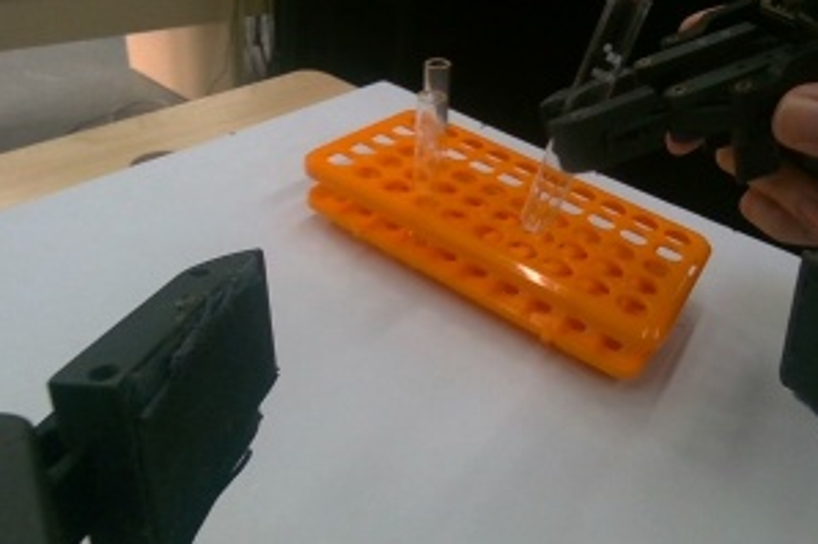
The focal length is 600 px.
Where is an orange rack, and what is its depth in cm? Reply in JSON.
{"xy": [588, 281], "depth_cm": 32.8}
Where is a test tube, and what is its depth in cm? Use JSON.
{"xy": [627, 4], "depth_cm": 21.0}
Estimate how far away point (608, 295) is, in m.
0.317
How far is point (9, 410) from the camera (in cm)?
25.9
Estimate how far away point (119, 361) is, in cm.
6.5
